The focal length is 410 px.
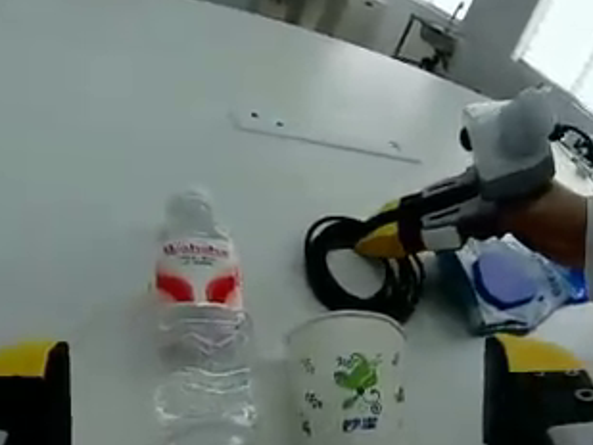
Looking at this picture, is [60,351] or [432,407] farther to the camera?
[432,407]

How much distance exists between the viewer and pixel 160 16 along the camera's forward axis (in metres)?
0.670

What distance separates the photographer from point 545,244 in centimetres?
28.6

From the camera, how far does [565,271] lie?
47.1 centimetres

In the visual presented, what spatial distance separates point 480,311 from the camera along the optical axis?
33.8cm

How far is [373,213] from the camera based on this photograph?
0.432 m

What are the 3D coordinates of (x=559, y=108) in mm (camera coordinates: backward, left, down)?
(-2188, -1756, -687)

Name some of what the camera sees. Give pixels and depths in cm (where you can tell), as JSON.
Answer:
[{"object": "blue packet", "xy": [515, 281], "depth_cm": 41.9}, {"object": "paper cup", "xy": [348, 384], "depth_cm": 19.3}, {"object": "coiled black cable", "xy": [354, 261]}]

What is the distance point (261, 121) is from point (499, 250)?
0.339 m

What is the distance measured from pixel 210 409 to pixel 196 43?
23.86 inches

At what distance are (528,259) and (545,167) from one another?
240mm

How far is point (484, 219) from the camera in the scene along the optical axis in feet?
0.979

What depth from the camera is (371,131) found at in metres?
0.608

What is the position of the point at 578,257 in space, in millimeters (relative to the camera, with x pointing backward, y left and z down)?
(-271, -229, 37)

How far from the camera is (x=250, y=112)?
499 millimetres

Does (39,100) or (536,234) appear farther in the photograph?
(39,100)

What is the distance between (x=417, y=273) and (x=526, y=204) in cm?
12.1

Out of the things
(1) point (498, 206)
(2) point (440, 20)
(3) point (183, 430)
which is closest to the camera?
(3) point (183, 430)
